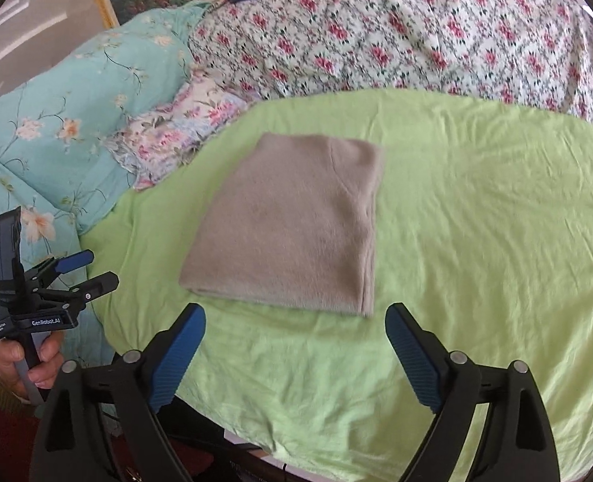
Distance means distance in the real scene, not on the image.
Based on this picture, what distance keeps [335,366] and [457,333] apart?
11.7 cm

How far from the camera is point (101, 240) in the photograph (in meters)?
0.457

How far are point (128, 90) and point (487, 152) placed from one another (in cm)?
85.9

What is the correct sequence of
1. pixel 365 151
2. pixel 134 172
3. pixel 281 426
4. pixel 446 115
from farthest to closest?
pixel 134 172 > pixel 446 115 > pixel 365 151 > pixel 281 426

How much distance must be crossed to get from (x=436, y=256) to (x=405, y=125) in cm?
29.9

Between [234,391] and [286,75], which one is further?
[286,75]

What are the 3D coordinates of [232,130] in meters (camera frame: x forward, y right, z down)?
(0.616, -0.175, -0.301)

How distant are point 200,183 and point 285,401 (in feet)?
1.501

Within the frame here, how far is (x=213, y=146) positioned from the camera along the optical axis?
0.601 m

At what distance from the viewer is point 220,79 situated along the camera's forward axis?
661mm

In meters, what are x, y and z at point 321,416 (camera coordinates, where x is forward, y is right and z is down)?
(0.182, 0.022, 0.156)

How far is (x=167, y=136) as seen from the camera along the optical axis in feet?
1.898

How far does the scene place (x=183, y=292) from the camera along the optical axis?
312mm

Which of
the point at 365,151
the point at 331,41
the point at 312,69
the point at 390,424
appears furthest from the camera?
the point at 312,69

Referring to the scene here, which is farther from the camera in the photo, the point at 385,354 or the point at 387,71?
the point at 387,71

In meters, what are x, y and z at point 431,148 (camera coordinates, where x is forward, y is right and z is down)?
(0.372, 0.240, -0.162)

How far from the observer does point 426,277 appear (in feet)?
0.779

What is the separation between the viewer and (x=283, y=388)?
0.204 metres

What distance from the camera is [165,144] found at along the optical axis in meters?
0.581

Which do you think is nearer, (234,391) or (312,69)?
(234,391)

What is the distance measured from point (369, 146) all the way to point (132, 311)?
1.450 feet

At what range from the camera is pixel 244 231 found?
0.286m

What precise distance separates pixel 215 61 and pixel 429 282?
2.732 ft
